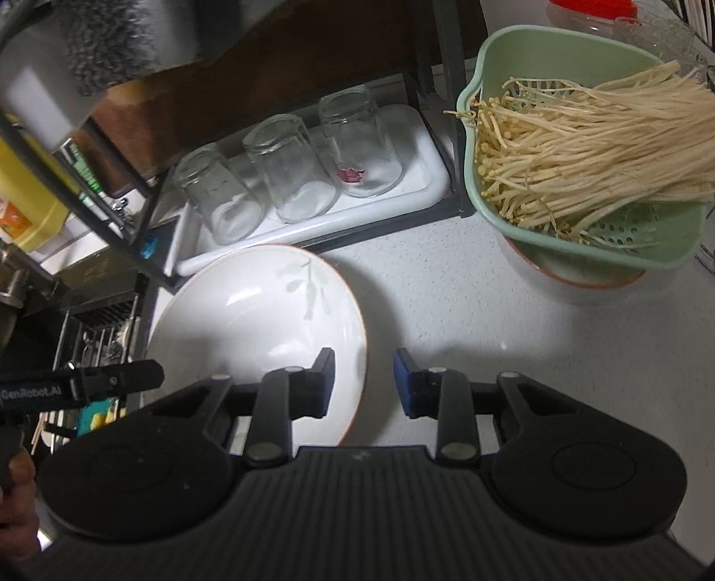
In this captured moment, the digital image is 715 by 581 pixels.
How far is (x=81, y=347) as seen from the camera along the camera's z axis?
397 millimetres

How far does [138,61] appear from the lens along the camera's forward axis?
132mm

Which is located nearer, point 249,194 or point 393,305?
point 393,305

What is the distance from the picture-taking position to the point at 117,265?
369 mm

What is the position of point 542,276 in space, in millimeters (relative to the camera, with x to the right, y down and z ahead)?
(100, 1, 165)

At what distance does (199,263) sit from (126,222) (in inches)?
6.05

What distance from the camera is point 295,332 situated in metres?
0.24

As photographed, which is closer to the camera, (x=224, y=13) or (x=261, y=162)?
(x=224, y=13)

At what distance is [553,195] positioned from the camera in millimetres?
144

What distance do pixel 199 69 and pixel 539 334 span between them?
33.1cm

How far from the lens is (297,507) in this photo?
0.04 m

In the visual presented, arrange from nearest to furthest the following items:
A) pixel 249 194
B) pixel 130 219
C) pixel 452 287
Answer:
pixel 452 287 < pixel 249 194 < pixel 130 219

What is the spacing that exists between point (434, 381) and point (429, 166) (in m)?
0.22

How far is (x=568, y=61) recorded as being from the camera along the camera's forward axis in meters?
0.14

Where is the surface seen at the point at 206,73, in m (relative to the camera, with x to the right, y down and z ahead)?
(-0.129, -0.167, 0.216)

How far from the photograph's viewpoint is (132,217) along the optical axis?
1.123 feet

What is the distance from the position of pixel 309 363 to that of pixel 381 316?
0.06m
